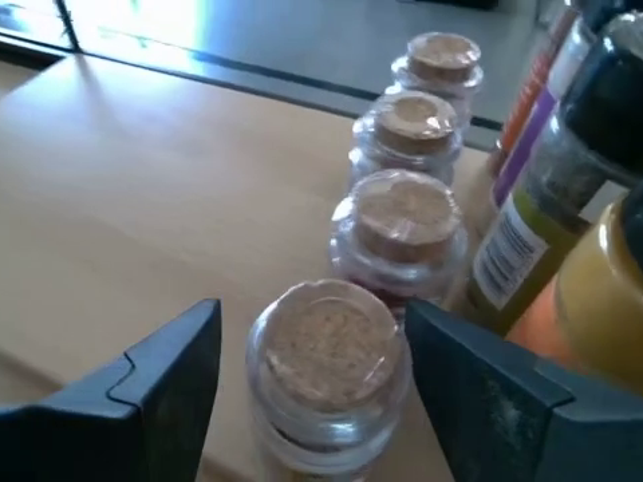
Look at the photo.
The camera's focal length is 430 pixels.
**After turning the image a quarter turn counterclockwise, would the yellow-bodied bottle at (628, 308) sit above or below the cork-lidded jar at (330, 351)?**
above

**Starting above the yellow-bodied bottle at (628, 308), does the gripper need to move left in the image to reach the cork-lidded jar at (330, 351)?**
yes

